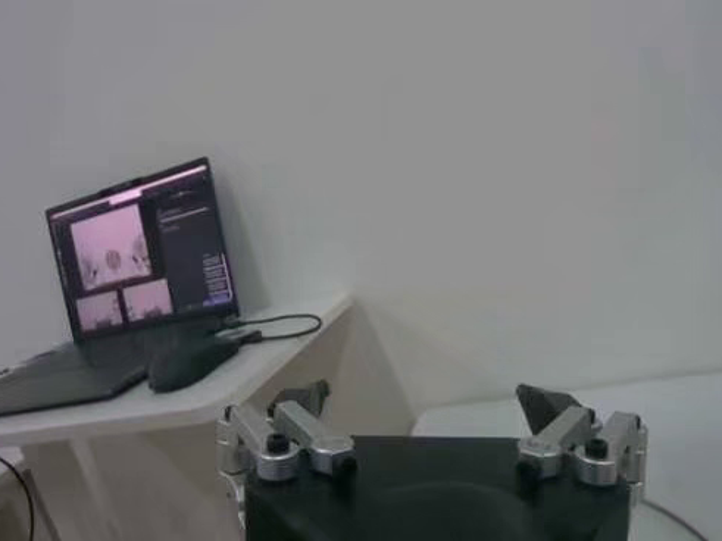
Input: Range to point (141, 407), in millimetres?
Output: 494
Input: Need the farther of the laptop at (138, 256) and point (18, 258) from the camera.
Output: point (18, 258)
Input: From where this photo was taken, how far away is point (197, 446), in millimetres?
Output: 921
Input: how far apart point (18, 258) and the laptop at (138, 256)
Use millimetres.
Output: 314
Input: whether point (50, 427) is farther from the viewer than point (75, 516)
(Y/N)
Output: N.
